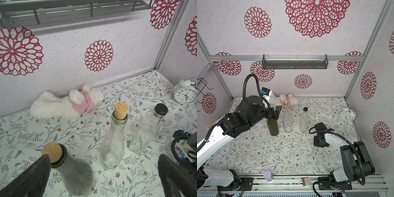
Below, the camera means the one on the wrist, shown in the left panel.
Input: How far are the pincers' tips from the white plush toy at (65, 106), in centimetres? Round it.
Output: 41 centimetres
